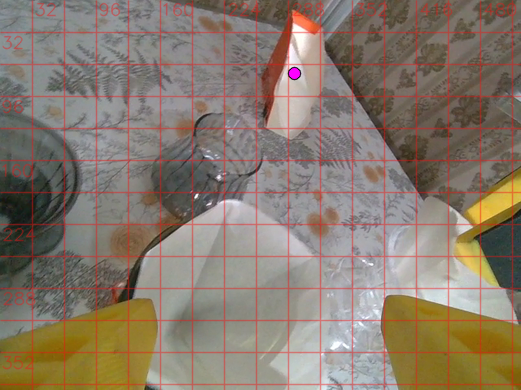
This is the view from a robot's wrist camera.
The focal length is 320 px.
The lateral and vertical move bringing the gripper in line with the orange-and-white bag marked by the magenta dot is 4.2 centimetres to the right and 3.1 centimetres up.
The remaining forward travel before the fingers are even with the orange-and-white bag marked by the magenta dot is 42.3 centimetres.
